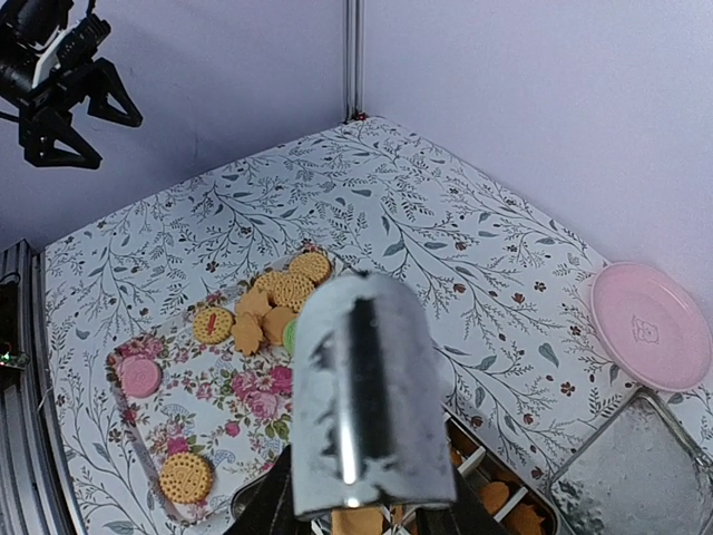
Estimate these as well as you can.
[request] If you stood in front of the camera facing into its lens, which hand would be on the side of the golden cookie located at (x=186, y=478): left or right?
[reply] right
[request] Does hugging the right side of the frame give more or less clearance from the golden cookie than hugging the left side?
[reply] more
